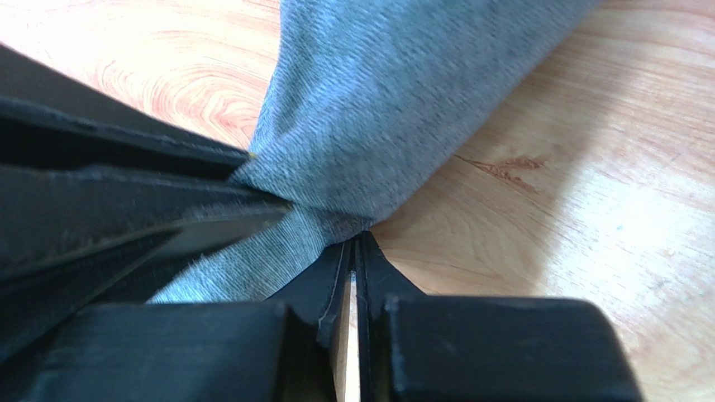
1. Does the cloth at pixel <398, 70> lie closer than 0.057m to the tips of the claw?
no
